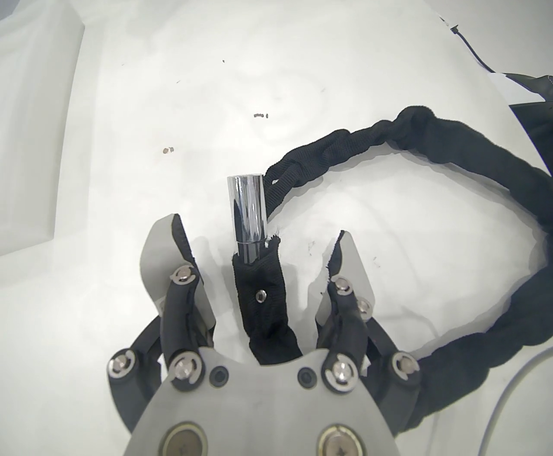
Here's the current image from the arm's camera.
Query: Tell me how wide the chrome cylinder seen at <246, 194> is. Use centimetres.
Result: 1.8 centimetres.
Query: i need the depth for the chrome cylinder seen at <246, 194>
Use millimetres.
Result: 107 millimetres.
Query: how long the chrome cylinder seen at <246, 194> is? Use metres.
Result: 0.046 metres.
